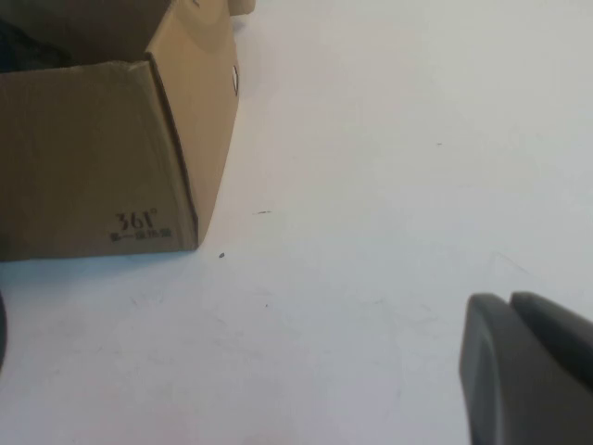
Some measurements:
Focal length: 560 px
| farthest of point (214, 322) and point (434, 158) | point (434, 158) |
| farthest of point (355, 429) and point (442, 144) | point (442, 144) |
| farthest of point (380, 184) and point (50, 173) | point (380, 184) |
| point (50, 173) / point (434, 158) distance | 25.0 centimeters |
